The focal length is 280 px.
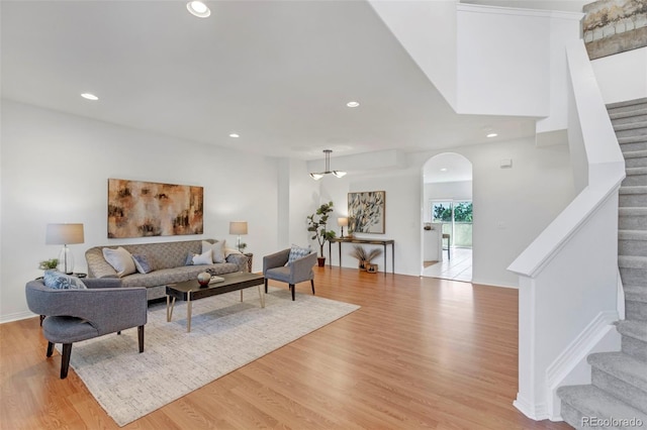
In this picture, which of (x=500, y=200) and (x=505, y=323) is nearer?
(x=505, y=323)

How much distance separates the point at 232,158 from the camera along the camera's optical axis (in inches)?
253

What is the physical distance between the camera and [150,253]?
4766mm

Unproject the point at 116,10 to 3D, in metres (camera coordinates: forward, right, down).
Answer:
(2.04, -1.49, -1.47)

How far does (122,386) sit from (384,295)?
3763mm

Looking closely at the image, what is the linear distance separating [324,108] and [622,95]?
159 inches

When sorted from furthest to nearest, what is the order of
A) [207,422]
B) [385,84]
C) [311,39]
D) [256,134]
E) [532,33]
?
1. [256,134]
2. [532,33]
3. [385,84]
4. [311,39]
5. [207,422]

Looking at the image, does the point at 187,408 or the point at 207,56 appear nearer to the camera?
the point at 187,408

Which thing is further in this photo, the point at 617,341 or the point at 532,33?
the point at 532,33

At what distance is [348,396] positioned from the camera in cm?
216

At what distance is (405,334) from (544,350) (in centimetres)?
153

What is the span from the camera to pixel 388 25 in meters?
2.19

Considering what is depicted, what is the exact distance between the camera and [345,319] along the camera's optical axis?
3.77 metres

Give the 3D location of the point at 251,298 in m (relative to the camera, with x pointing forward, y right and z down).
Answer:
(4.70, -1.20, 1.38)

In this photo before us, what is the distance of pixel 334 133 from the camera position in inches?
200

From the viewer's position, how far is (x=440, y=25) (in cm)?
317

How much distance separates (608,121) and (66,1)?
4.38m

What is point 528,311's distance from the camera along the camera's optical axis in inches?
75.0

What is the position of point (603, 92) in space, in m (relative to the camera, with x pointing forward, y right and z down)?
(3.99, 3.93, -1.73)

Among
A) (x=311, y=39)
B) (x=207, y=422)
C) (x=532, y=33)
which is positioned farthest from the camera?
(x=532, y=33)

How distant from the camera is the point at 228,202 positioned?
637 centimetres

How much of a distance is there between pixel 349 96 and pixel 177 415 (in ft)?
11.3

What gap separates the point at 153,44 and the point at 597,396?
421cm
